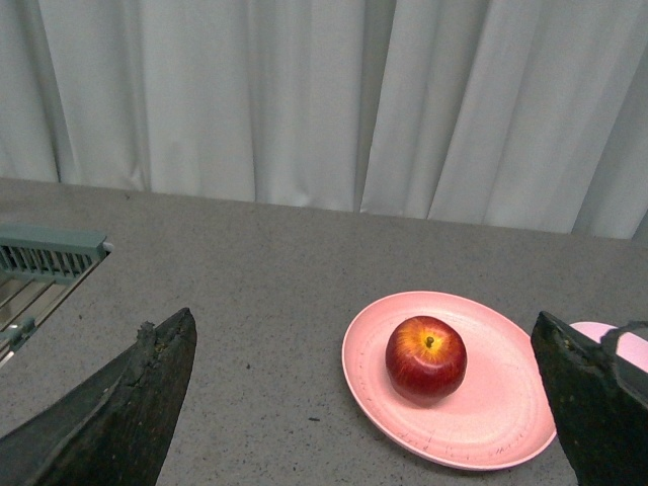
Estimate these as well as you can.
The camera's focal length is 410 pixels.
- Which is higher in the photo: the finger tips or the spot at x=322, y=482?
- the finger tips
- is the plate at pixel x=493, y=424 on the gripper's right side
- yes
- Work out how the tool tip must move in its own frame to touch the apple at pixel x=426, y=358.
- right by 8.7 centimeters, down by 21.1 centimeters and forward by 19.7 centimeters
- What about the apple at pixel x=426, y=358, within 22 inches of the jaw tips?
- yes
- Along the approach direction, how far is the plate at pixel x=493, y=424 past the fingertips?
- ~17.6 centimeters
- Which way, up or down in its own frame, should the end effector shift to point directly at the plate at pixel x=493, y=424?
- down
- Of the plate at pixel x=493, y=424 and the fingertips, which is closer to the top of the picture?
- the fingertips
